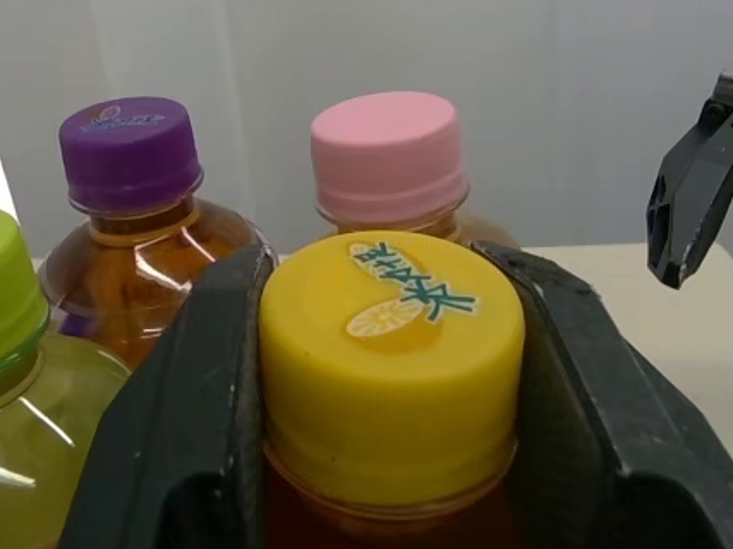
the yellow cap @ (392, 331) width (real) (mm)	27
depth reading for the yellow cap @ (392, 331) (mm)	72
